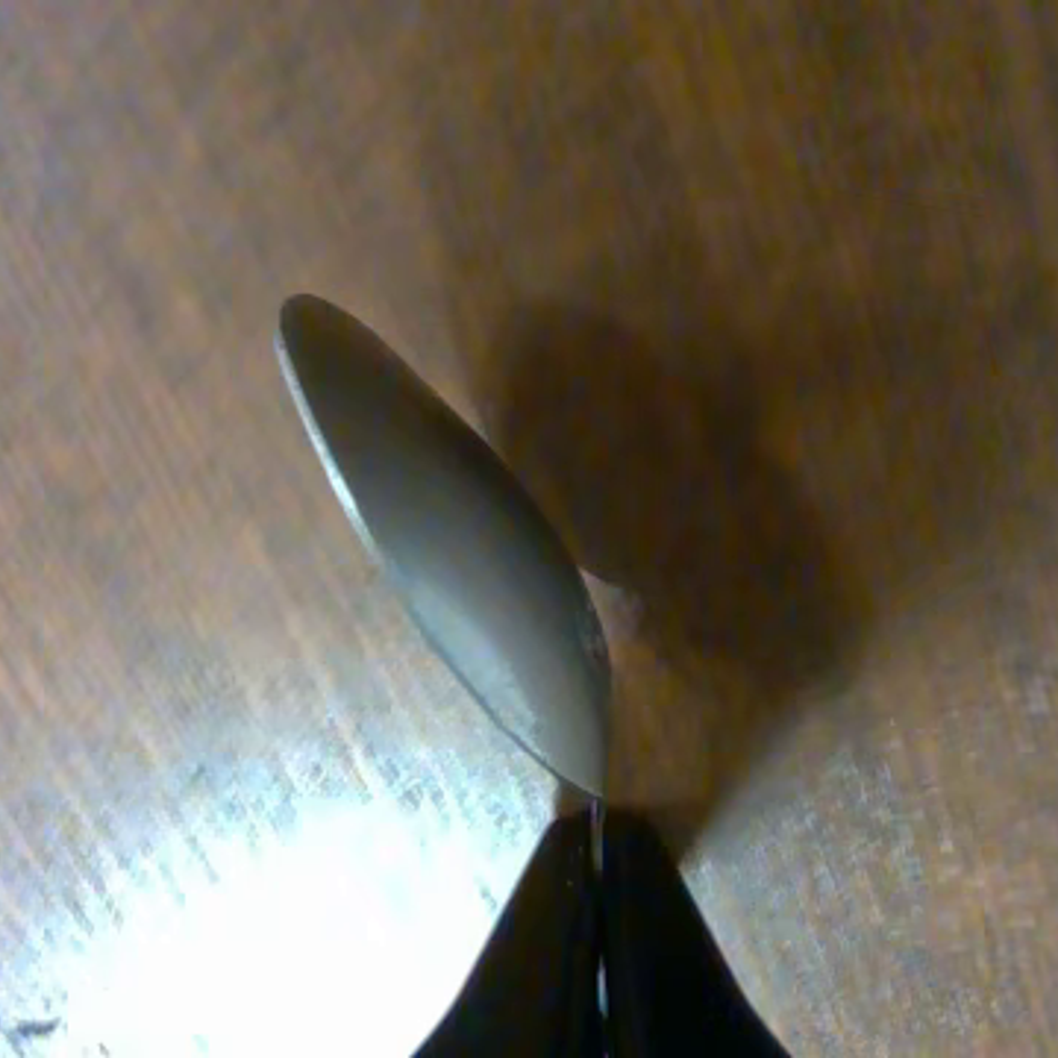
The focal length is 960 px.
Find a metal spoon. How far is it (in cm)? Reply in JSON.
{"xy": [454, 530], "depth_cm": 7.0}
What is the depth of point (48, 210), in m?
0.076
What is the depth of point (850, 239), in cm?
7.5
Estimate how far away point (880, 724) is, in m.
0.091
